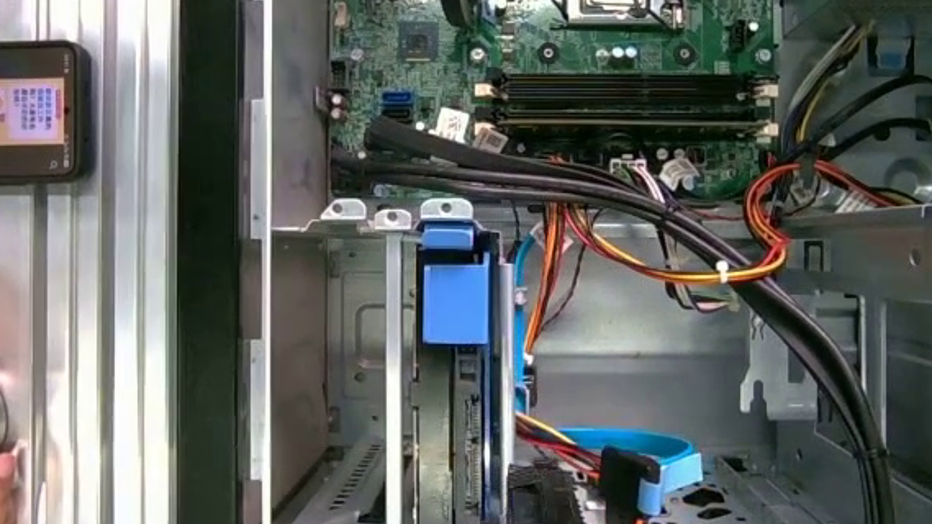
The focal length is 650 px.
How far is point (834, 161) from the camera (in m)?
0.365
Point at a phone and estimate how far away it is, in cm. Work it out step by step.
Position in the image: (33, 84)
Opposite edges: (34, 43), (34, 182)
Span in the image = 182 - 43 = 139 px
Actual span ~ 7.8 cm
Distance from the camera = focal length * actual span / span in the image = 650 * 7.8 / 139 = 36.5 cm
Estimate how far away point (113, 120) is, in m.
0.374
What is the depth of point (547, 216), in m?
0.298
